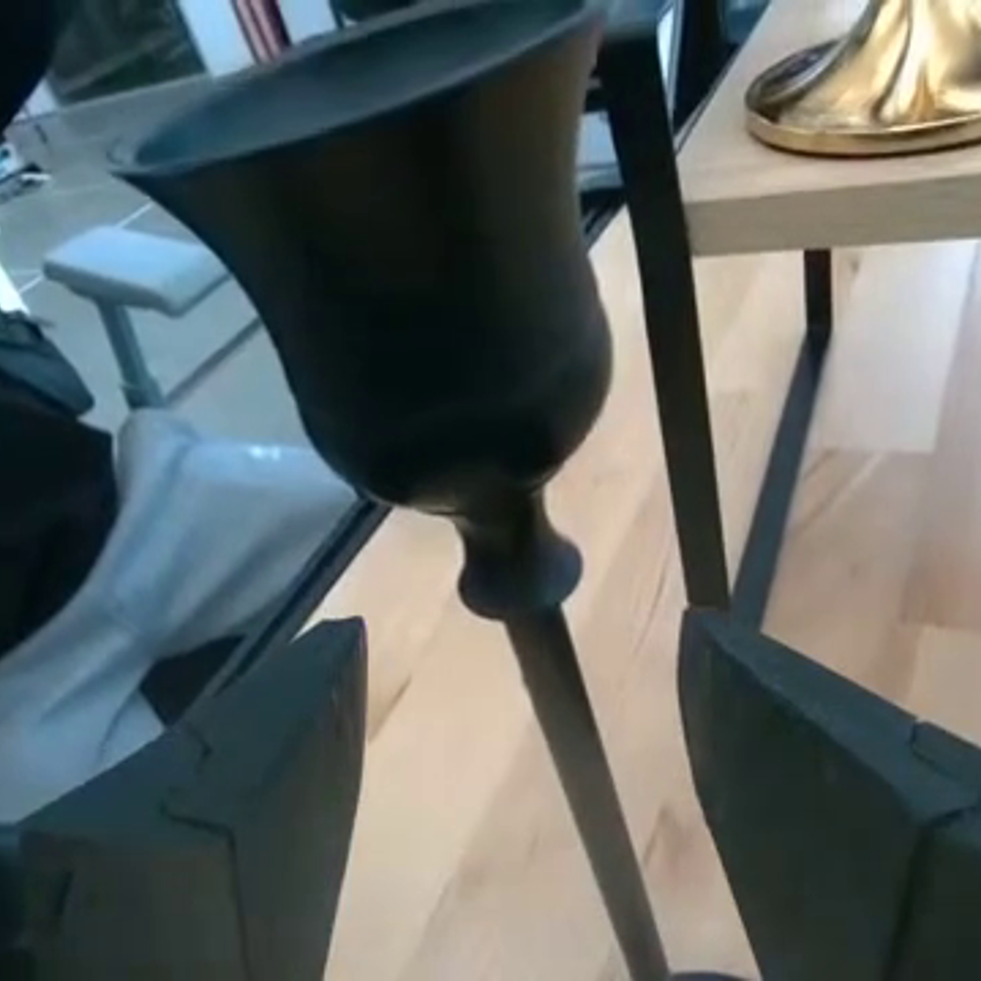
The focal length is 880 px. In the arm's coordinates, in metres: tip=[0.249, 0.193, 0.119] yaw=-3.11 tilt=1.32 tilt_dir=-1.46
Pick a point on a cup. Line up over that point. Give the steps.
Cup: at (404, 273)
Spot straight below the gripper: (532, 644)
Error right in the image ≈ 0.001 m
Error up in the image ≈ -0.004 m
Image right, in the arm's axes = (cos(yaw), sin(yaw)) = (cos(-3.11), sin(-3.11)) = (-1.000, -0.032)
Image up, in the arm's axes = (-sin(yaw), cos(yaw)) = (0.032, -1.000)
Move = error right × image right + error up × image up = 0.001 × (-1.000, -0.032) + (-0.004) × (0.032, -1.000) = (-0.001, 0.004) m
Target = tip + move = (0.249, 0.193) + (-0.001, 0.004) = (0.248, 0.197) m
Length of the move = √((-0.001)² + 0.004²) = 0.004 m
Already lined up (within 0.02 m)? 0.004 < 0.02, so yes
